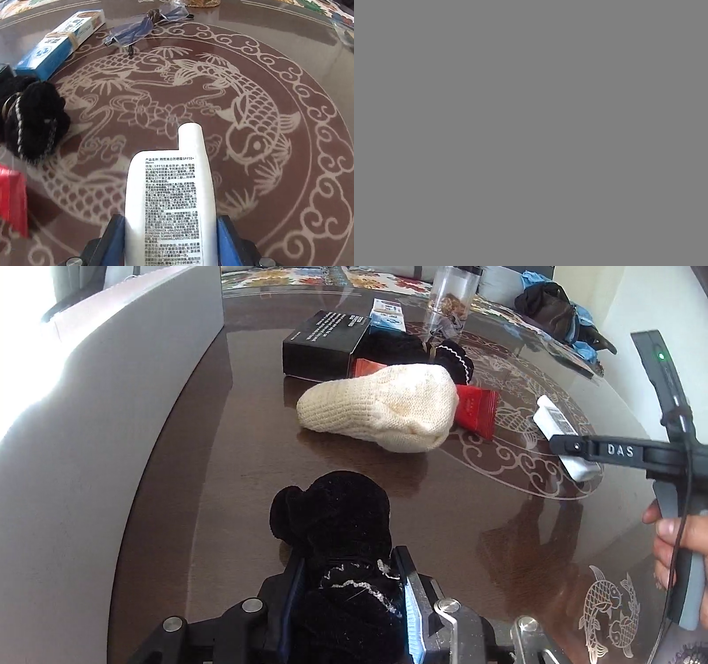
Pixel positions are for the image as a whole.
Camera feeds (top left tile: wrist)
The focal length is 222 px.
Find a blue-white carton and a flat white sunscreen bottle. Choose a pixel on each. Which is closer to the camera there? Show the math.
Blue-white carton: pixel (64, 43), depth ≈ 19.9 cm
Flat white sunscreen bottle: pixel (170, 222), depth ≈ 11.1 cm
Depths: 11.1 < 19.9
Closer: flat white sunscreen bottle
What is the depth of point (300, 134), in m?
0.161
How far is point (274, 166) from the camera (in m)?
0.147
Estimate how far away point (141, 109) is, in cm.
17.3
